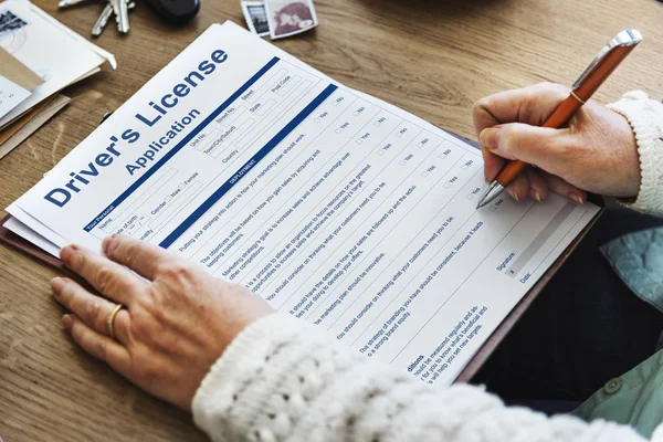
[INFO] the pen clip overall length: 2in
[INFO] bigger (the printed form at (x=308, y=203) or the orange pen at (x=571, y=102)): the printed form
